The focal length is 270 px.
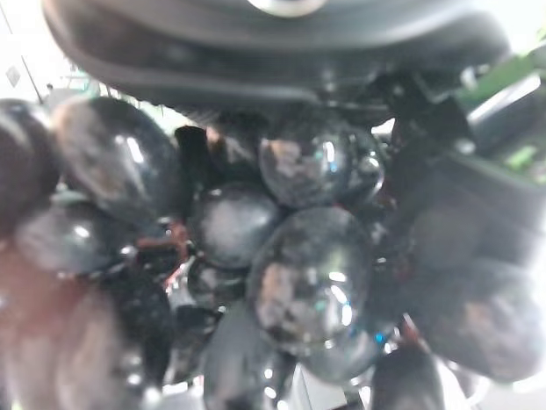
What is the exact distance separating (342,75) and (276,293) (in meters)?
0.054

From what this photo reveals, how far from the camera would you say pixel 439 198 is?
7.3cm

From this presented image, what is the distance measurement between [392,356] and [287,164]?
63mm

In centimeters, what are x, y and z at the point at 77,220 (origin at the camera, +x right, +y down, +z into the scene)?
(-4.9, 0.4, 7.0)

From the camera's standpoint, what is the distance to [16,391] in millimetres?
80

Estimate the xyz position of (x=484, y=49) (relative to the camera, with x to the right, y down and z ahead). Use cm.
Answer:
(4.4, -3.2, 5.4)

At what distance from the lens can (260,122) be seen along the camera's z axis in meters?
0.073

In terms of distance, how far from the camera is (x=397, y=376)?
0.073 metres

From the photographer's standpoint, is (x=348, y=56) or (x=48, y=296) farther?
(x=48, y=296)

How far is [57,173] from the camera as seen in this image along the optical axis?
71 mm

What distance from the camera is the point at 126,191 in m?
0.070

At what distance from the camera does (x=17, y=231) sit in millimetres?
72

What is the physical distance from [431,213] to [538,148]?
0.028 metres

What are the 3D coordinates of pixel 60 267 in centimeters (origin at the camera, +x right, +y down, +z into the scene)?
(-5.6, 1.7, 7.3)

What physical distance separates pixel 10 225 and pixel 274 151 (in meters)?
0.072

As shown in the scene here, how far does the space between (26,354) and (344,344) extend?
0.306ft

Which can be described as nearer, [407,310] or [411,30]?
[411,30]

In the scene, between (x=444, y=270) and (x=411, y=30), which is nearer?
(x=411, y=30)

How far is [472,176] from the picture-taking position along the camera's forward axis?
6.6cm

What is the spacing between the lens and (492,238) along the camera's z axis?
0.067 m
